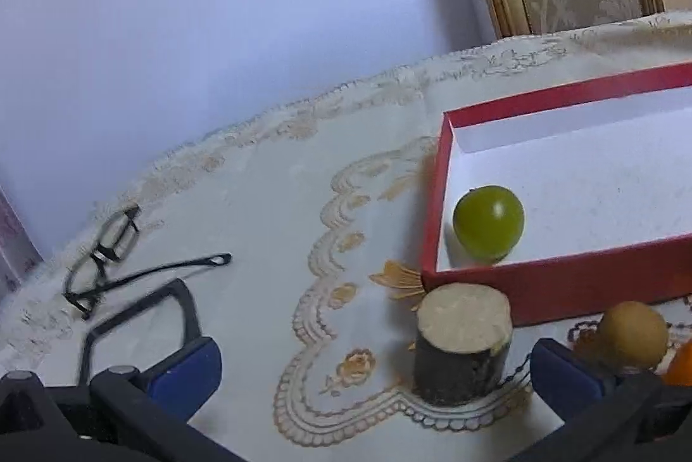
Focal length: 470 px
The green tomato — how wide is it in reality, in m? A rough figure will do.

About 0.04 metres.

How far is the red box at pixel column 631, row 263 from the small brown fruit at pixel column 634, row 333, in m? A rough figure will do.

About 0.03 metres.

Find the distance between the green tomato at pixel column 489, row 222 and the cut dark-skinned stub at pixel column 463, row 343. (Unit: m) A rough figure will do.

About 0.08 metres.

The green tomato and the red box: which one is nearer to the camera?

The red box.

